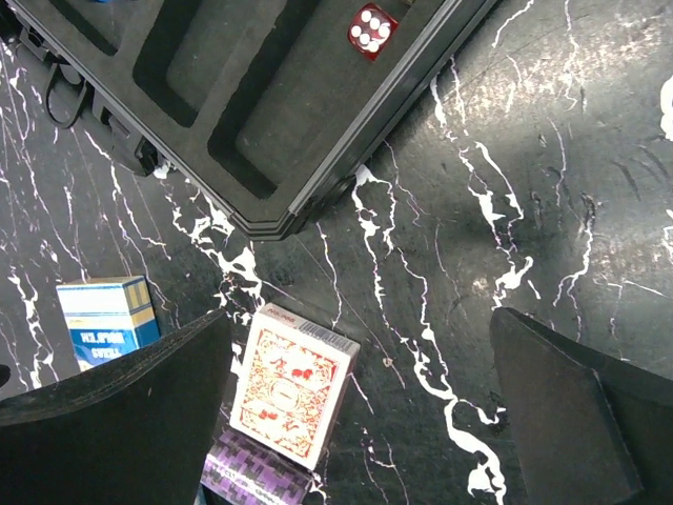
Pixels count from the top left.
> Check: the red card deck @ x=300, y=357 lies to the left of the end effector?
yep
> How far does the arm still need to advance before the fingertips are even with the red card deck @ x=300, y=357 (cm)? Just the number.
4.8
